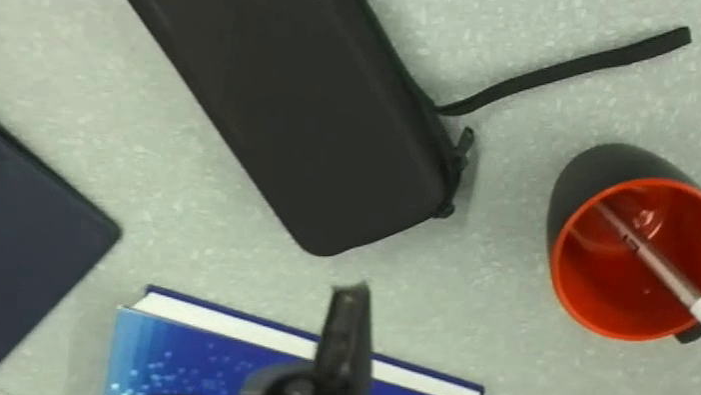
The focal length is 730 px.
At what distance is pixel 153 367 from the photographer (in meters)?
0.476

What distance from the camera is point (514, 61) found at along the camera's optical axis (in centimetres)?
40.8

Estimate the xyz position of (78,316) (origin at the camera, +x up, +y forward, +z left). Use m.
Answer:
(-0.081, 0.514, 0.183)

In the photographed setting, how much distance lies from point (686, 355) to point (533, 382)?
3.97 inches

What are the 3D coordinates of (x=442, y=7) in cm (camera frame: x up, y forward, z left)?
(10.4, 40.3, -5.1)

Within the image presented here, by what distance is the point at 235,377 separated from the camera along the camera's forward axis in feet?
1.541

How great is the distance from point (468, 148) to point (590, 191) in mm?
96

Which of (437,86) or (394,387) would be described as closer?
(437,86)

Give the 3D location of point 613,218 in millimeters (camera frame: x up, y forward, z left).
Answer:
(-11, 387, -143)

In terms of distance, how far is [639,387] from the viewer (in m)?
0.470

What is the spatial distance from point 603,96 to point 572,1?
5.6 cm

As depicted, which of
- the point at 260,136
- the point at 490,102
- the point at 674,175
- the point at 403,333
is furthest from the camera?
the point at 403,333

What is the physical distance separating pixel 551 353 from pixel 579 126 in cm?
15.5

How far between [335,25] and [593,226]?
0.634ft

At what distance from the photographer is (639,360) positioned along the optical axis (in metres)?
0.463

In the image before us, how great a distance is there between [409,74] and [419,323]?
0.568 ft

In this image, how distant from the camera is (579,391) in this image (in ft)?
1.569

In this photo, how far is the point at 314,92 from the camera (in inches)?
14.78

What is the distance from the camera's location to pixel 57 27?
0.442 metres

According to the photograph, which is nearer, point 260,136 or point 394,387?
point 260,136

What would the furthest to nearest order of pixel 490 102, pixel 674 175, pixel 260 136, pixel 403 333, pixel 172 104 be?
1. pixel 403 333
2. pixel 172 104
3. pixel 490 102
4. pixel 260 136
5. pixel 674 175

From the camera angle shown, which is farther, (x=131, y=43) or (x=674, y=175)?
(x=131, y=43)

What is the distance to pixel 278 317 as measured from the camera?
49.1 cm
